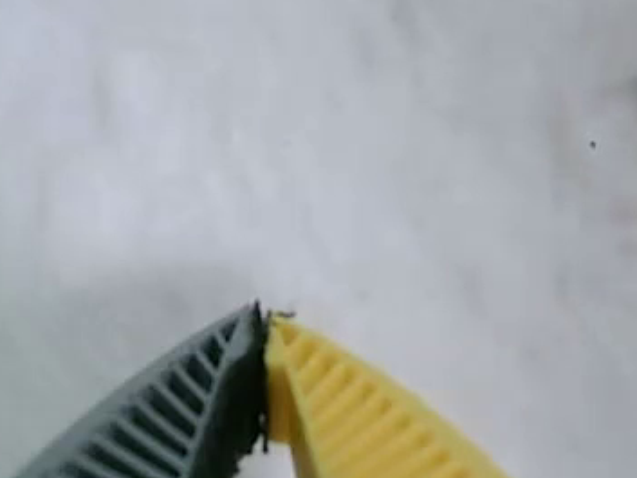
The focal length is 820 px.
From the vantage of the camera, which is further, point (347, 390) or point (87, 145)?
point (87, 145)

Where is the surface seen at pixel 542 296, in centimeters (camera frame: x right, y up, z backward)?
(3.5, -0.9, -13.1)

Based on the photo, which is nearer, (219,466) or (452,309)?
(219,466)

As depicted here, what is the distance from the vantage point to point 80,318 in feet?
0.429

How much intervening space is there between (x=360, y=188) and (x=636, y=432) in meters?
0.057

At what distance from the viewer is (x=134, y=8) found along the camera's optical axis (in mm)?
131

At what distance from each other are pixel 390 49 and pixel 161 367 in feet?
0.202

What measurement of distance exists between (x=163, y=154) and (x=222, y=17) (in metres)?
0.024

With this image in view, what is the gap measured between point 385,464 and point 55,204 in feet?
0.224

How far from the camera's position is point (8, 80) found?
131mm

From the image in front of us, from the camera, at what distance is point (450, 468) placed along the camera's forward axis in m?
0.096

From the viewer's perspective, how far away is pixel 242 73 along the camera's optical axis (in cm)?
13.1

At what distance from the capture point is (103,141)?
0.430 feet

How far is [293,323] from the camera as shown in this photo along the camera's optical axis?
126 mm

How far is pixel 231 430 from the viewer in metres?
0.108

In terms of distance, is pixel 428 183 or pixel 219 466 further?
pixel 428 183

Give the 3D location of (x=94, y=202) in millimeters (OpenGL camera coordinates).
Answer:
(-36, 6, -131)

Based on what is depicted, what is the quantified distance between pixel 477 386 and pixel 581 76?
5.2cm

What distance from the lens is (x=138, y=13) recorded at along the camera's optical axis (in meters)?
0.131

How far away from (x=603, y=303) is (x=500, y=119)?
0.033 m

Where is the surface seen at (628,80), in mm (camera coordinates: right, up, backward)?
(50, 25, -131)
